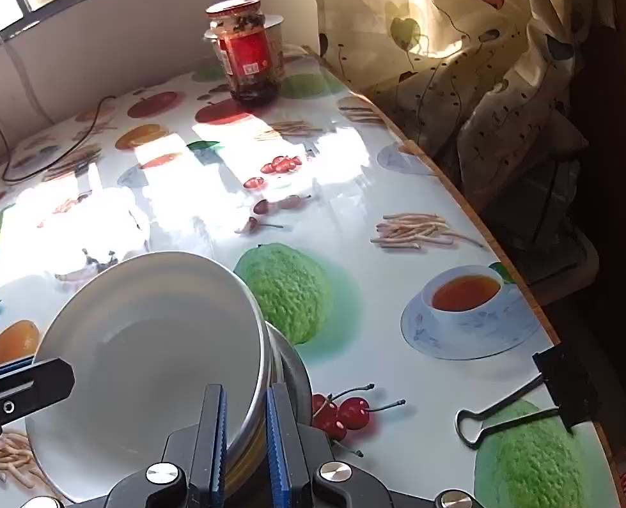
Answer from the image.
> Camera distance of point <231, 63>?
about 43.6 cm
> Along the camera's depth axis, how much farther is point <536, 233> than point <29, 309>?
about 34.2 cm
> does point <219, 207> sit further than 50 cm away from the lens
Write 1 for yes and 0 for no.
0
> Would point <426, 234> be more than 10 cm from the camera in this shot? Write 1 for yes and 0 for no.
1
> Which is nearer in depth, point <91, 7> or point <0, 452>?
point <0, 452>
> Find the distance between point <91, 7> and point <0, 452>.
about 66.8 cm
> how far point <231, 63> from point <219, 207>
about 22.0 cm
